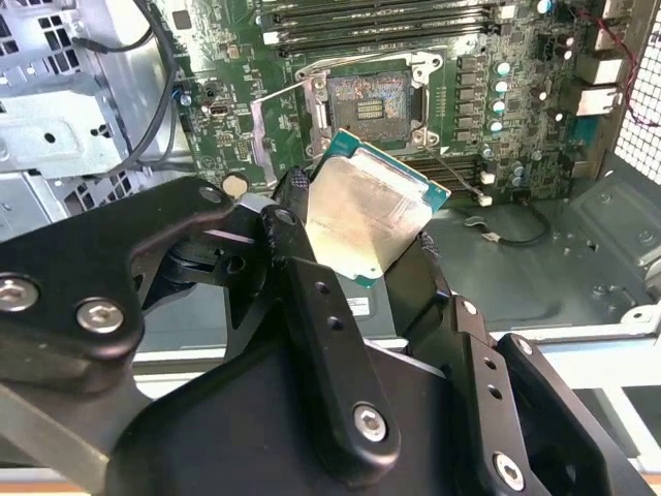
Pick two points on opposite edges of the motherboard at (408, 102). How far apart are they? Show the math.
Physical size: about 30.3 cm
Edge pixels: (178, 102), (618, 102)
Apparent size = 618 - 178 = 440 px
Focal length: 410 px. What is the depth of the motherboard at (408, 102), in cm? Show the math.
Distance from the camera = focal length * physical size / apparent size = 410 * 30.3 / 440 = 28.2 cm
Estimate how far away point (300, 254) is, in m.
0.10
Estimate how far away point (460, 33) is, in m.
0.27
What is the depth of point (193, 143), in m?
0.32
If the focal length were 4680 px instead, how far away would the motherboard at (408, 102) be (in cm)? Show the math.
Distance from the camera = focal length * physical size / apparent size = 4680 * 30.3 / 440 = 322.3 cm
